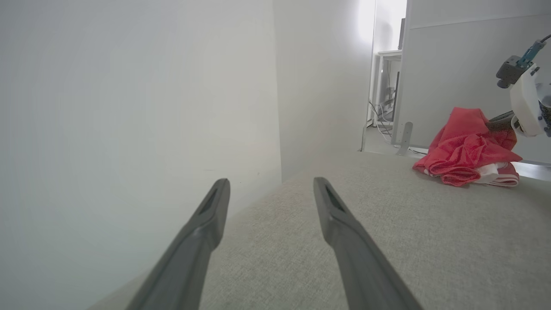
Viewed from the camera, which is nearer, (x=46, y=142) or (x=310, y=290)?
(x=310, y=290)

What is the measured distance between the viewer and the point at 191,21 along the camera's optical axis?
13.40 inches

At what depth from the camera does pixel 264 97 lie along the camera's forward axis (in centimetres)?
50.3

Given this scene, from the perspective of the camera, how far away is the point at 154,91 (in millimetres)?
322

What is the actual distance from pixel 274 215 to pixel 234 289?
0.394ft

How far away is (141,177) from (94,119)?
0.104m

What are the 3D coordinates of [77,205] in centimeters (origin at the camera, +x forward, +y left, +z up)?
(27.1, 26.2, -7.8)

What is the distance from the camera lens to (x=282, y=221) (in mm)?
277

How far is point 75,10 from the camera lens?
0.232m

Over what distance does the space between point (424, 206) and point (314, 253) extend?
0.168 m

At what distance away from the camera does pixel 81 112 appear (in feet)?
0.856

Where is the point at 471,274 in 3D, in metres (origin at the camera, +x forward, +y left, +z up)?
(0.171, -0.170, -0.110)

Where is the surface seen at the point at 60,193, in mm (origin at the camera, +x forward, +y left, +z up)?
(256, 270, -59)

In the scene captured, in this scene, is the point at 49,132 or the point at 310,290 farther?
the point at 49,132

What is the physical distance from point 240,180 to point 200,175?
10.6cm

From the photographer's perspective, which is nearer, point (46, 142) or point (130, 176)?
point (46, 142)

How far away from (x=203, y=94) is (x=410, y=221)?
0.371 m

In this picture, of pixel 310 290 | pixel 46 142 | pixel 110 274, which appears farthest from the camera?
pixel 110 274

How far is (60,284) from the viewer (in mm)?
263

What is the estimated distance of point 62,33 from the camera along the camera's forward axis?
22.9 cm

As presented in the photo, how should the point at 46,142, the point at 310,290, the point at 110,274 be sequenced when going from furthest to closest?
the point at 110,274 > the point at 46,142 > the point at 310,290

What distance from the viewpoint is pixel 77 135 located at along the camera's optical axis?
0.859ft

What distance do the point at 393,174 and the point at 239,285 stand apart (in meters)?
0.313
